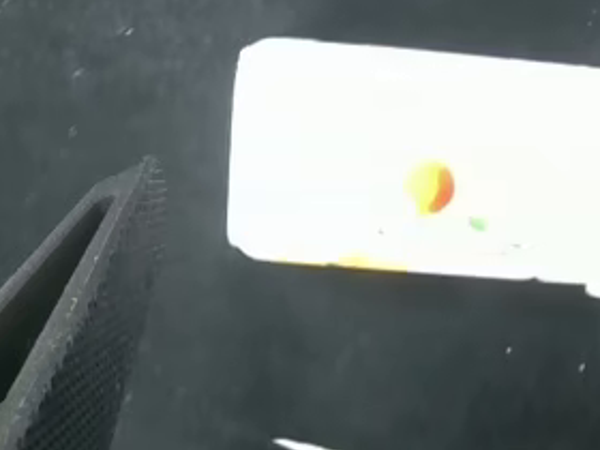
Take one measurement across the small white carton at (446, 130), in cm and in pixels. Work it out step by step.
Physical span ≈ 4.1 cm
Edge pixels: (432, 273), (455, 53)
Apparent span = √((455 - 432)² + (273 - 53)²) = 221 px
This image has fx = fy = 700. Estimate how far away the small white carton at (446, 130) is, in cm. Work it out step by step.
Distance = focal length × physical span / apparent span = 700 × 4.1 / 221 = 13.0 cm
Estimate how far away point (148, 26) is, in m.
0.157
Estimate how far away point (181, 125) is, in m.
0.164
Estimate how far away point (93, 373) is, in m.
0.094
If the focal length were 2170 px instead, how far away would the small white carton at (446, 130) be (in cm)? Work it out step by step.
Distance = focal length × physical span / apparent span = 2170 × 4.1 / 221 = 40.3 cm
